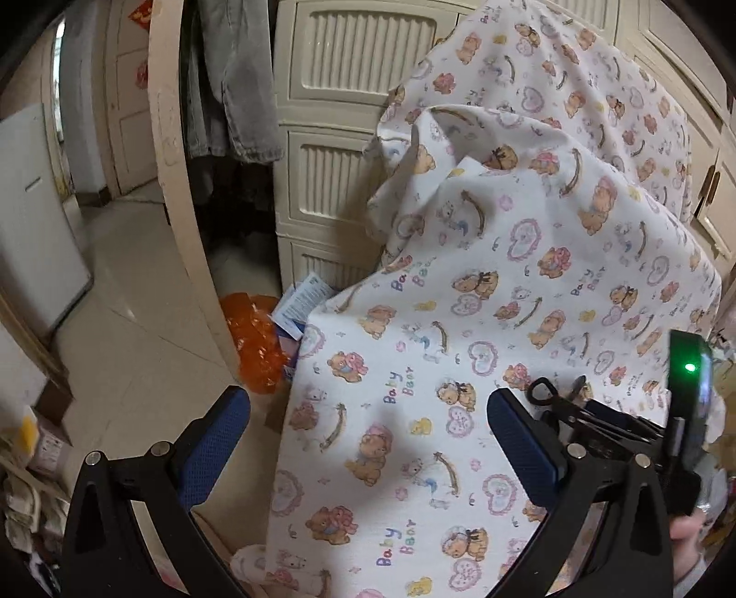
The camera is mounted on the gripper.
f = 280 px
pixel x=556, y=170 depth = 14.3 centimeters
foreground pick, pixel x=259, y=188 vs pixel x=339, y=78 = pixel x=339, y=78
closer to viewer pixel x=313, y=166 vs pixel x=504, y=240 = pixel x=504, y=240
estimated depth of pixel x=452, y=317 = 23.5 centimeters
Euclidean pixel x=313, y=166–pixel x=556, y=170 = 41.8 centimeters
